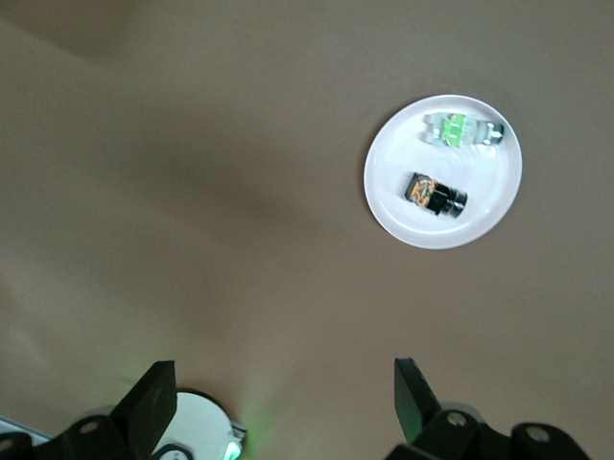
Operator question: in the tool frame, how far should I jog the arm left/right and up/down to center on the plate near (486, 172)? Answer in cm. right 22.9 and up 9.8
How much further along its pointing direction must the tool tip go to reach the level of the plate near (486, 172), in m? 0.295
